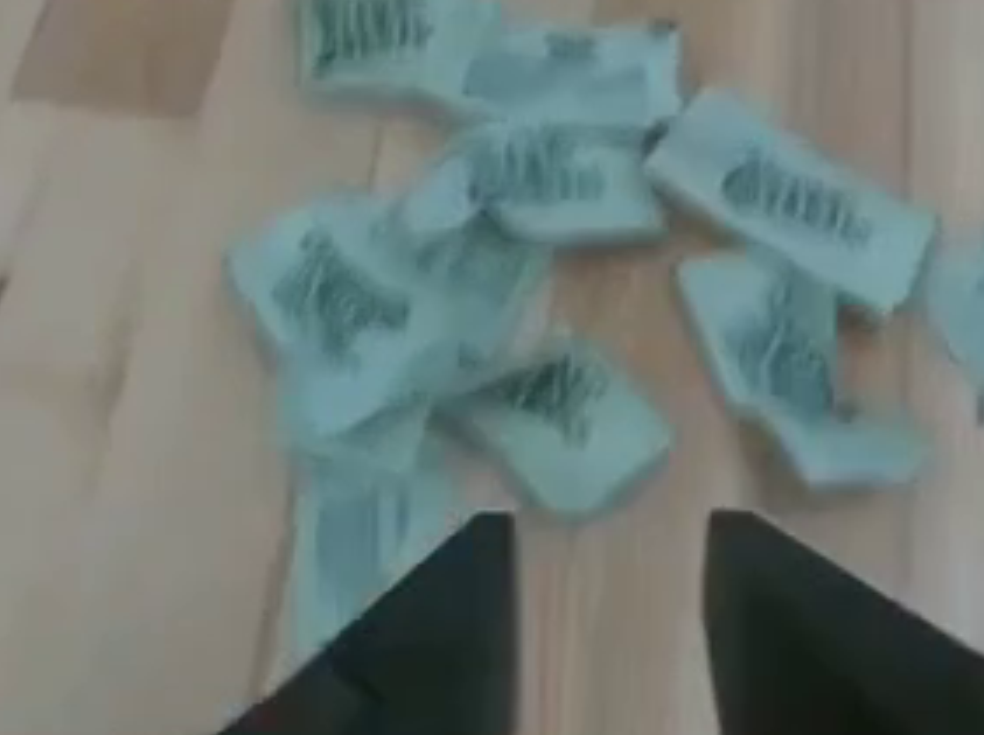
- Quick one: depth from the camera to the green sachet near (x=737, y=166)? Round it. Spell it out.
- twenty-five centimetres
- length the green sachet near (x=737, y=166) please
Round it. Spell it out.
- six centimetres
